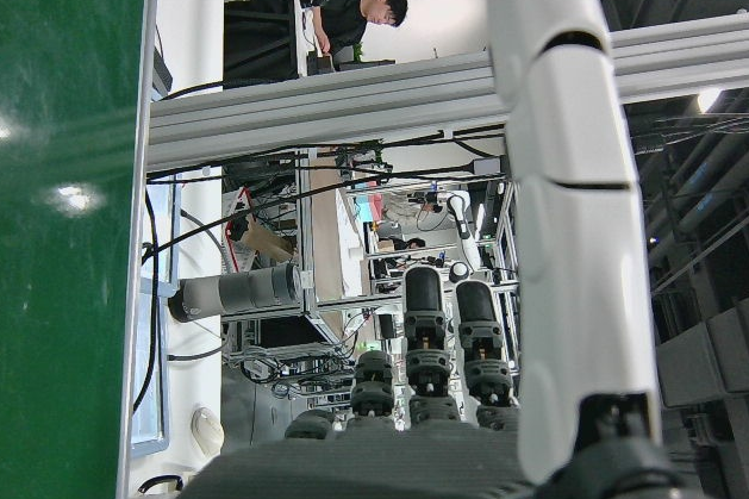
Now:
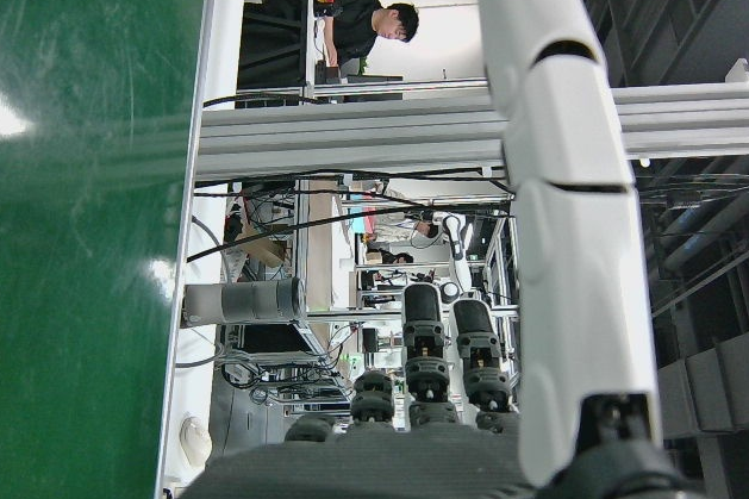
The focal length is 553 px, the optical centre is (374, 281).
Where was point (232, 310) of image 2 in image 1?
[231, 300]
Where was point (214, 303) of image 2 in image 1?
[213, 294]
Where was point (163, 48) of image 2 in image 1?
[98, 33]
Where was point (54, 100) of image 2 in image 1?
out of view
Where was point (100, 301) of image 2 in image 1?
[41, 271]
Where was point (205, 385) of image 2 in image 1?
[214, 376]
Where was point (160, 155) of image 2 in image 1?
[101, 135]
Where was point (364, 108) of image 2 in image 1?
[322, 82]
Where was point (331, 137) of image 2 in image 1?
[291, 113]
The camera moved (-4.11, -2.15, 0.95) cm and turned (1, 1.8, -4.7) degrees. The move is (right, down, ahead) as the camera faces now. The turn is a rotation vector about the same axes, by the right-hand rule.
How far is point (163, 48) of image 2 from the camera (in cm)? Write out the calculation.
In image 1: (98, 33)
Lens distortion: small
Corrected for the turn = (98, 33) rotated by (-1, -1.8, 4.7) degrees = (99, 18)
Disparity in x = 99 - 163 = -64 px
Pixels from centre = 99 - 374 = -275 px
Depth = (focal length · move right - pixels from centre · move ahead) / disparity = (553 · (-4.11) - (-275) · 0.95) / (-64) = (-2272.83 - (-261.25)) / (-64) = -2011.58 / (-64) = 31.4 cm
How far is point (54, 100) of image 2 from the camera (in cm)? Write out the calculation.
In image 1: out of view, so can't triangulate
Depth by eye ≈ 20.7 cm
